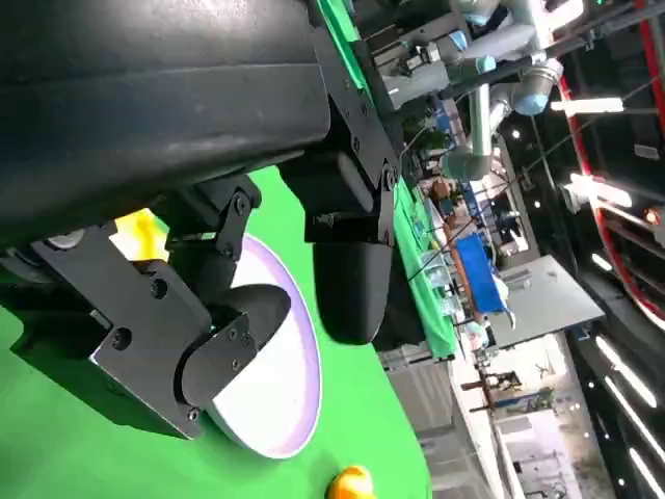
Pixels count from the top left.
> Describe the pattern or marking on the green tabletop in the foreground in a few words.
Plain green, no clear pattern
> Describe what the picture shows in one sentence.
A black robotic gripper hovers over a bright green surface with a pale plate and yellow-orange objects on it, while a cluttered workspace with robot arms and ceiling lights is seen tilted in the background.
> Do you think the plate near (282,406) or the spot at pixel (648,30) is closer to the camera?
plate near (282,406)
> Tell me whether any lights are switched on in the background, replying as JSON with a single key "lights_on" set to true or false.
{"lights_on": true}
